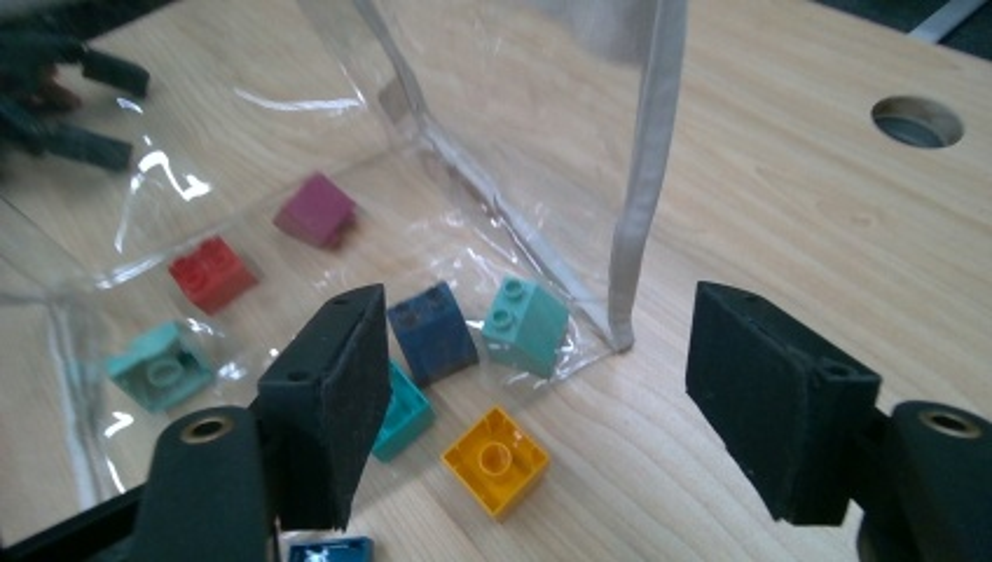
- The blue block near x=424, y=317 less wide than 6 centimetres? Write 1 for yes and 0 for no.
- 1
